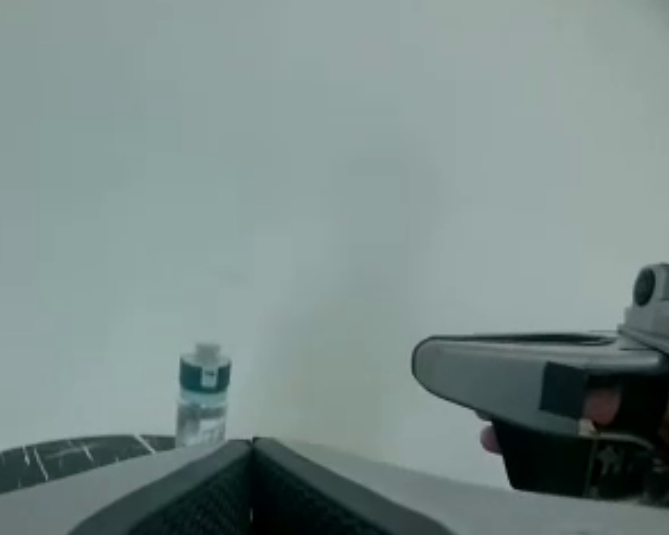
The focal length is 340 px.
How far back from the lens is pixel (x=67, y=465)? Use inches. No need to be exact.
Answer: 17 in
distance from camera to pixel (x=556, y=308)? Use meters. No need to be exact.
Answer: 0.83 m
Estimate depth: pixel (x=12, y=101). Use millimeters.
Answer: 605 mm
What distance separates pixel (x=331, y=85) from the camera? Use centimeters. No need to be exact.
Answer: 77 cm
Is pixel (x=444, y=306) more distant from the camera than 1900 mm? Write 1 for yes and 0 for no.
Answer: 0
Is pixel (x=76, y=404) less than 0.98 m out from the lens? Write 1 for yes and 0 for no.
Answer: 1
